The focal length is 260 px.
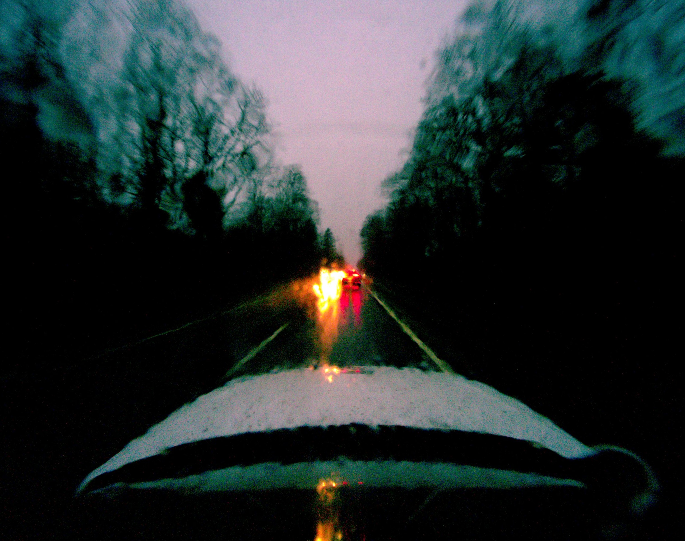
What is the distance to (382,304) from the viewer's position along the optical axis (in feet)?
38.6

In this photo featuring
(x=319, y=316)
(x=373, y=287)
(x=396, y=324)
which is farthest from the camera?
(x=373, y=287)

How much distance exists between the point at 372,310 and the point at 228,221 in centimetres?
2251

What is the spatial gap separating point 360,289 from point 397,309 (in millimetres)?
11004

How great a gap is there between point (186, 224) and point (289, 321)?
57.2 ft

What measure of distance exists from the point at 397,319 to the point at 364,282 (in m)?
13.2

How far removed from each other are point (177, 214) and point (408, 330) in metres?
16.2

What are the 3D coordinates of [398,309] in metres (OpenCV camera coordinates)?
(2.00, 1.56, 9.99)

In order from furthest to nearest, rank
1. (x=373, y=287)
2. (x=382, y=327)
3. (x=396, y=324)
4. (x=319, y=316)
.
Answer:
(x=373, y=287) > (x=319, y=316) > (x=396, y=324) > (x=382, y=327)

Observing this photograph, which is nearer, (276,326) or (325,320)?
(276,326)

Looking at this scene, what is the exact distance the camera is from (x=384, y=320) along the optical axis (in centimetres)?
761

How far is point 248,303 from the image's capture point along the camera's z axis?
13.1 meters

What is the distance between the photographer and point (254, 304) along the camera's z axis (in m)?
13.2

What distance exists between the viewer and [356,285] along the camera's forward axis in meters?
21.2

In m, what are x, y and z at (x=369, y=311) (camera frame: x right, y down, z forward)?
(0.82, 1.58, 9.59)

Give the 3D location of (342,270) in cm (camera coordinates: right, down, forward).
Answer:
(-35, 9, 2114)

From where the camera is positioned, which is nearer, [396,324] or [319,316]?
[396,324]

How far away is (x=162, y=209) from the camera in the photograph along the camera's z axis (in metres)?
15.9

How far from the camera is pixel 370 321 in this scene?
7.64 m

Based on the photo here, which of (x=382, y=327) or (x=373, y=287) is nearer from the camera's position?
(x=382, y=327)

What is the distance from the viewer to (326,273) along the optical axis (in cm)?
4371

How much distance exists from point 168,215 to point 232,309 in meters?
9.42

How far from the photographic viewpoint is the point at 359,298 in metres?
21.0
